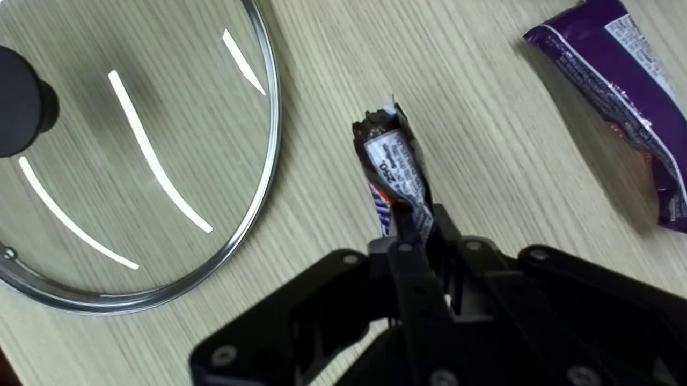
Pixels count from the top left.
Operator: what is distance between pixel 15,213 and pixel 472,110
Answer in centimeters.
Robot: roughly 32.3 cm
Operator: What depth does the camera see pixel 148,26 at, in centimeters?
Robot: roughly 25.5 cm
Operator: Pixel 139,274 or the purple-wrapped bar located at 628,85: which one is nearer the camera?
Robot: the purple-wrapped bar located at 628,85
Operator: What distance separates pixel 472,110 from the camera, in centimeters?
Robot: roughly 22.9 cm
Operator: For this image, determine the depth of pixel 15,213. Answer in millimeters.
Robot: roughly 284 mm
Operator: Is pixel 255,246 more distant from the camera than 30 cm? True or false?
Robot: false
